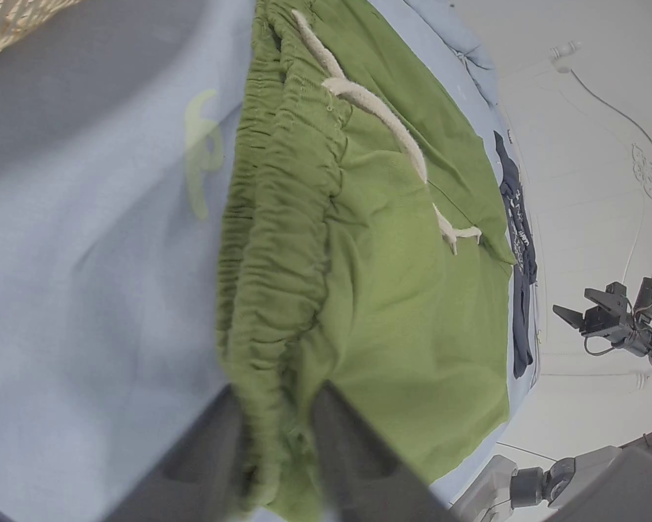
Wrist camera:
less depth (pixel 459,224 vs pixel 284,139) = Pixel 284,139.
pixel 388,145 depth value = 4.4 inches.
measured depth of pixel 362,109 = 4.1 inches.
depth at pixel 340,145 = 3.7 inches.
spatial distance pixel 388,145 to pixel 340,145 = 1.2 inches.
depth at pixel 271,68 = 3.5 inches.
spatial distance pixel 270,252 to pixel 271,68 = 3.1 inches.
